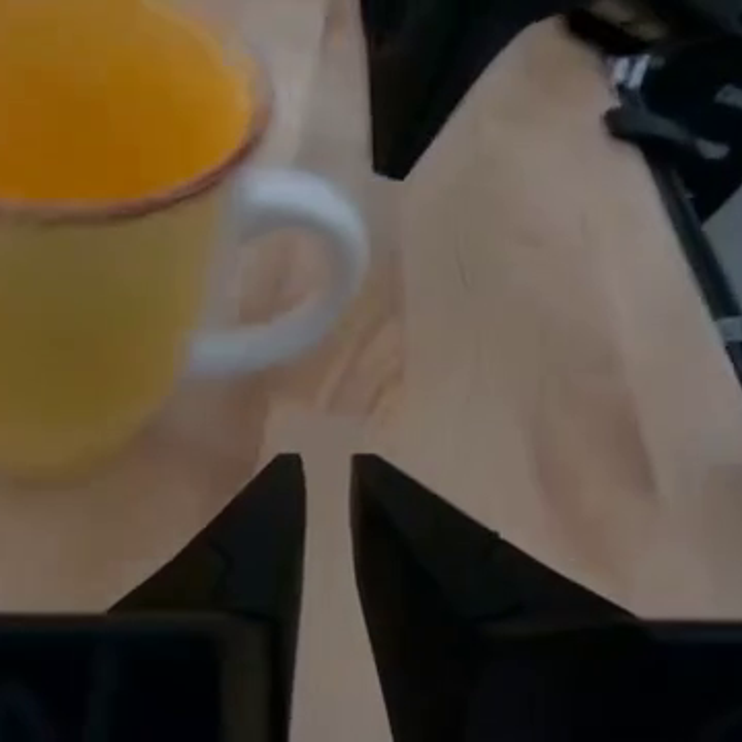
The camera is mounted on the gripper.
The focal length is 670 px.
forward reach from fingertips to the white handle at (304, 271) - 6.2 inches
